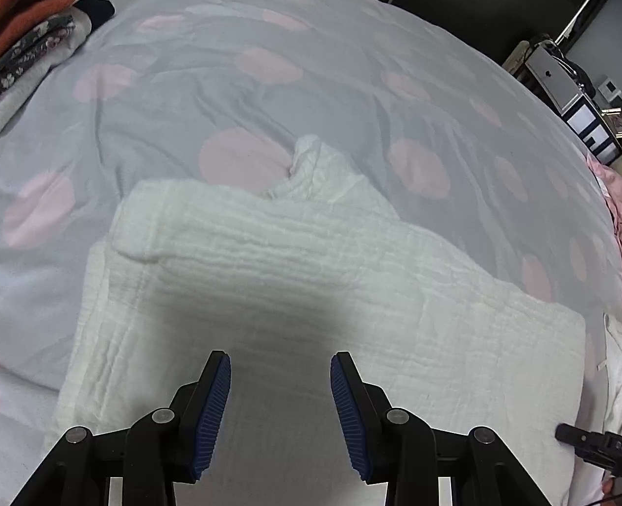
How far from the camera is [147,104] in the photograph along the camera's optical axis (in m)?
0.213

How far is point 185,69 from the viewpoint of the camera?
0.789 feet

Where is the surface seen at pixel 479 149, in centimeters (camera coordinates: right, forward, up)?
(21.2, 32.2, 13.2)

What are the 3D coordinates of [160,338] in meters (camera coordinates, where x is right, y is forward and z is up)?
(-0.073, 0.131, -0.041)

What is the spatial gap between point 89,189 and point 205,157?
3.52 inches

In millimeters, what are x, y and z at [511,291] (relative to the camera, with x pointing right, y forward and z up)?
(177, 223, -29)

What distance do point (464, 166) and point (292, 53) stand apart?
0.736 ft

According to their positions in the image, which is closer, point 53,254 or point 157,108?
point 53,254

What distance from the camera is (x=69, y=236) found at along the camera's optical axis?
0.154 m

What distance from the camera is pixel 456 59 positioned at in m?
0.465

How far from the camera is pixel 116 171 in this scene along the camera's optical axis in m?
0.181

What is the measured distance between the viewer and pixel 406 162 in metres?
0.261

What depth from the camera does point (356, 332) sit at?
167 millimetres

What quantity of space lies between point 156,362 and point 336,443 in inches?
4.27

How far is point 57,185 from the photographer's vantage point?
16.4cm

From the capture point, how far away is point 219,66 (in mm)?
252

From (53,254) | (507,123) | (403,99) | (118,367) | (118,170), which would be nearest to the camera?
(118,367)

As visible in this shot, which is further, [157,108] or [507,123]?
[507,123]

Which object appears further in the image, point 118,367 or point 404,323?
point 404,323

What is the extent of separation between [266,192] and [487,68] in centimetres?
67.6

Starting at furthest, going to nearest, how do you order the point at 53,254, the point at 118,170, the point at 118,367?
the point at 118,170 > the point at 53,254 > the point at 118,367

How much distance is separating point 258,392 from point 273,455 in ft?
0.124

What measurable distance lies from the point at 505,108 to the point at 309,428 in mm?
599
